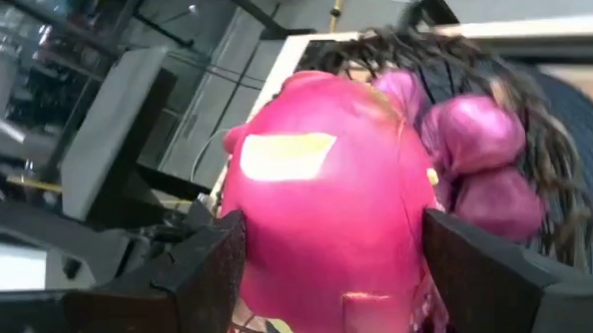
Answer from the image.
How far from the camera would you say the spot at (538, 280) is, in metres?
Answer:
That's 0.059 m.
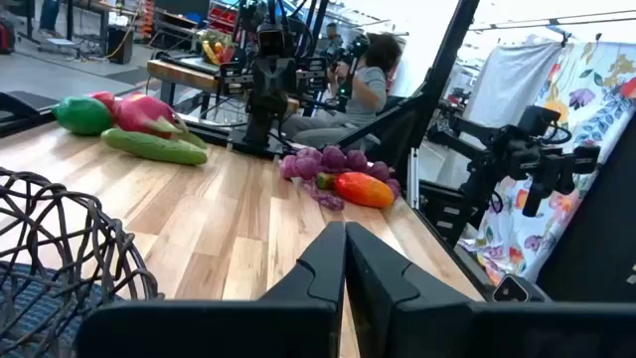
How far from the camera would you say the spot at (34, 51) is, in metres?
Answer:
That's 4.102 m.
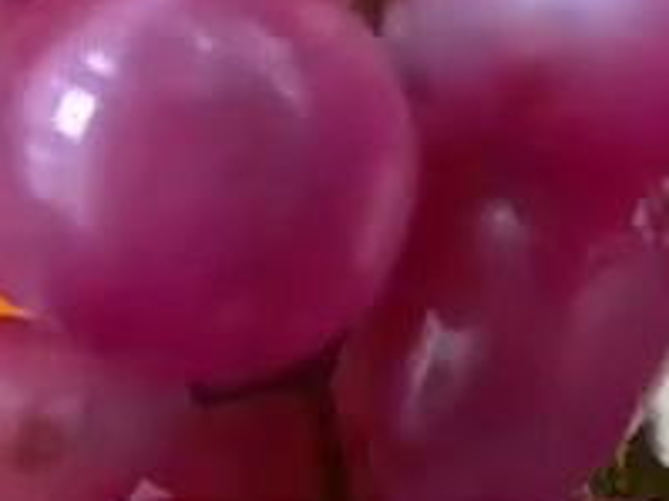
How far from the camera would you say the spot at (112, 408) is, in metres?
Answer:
That's 0.076 m.
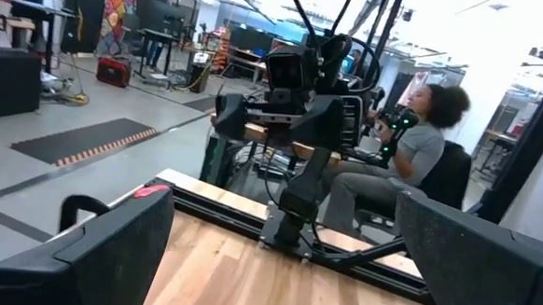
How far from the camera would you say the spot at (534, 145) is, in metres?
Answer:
That's 0.561 m.
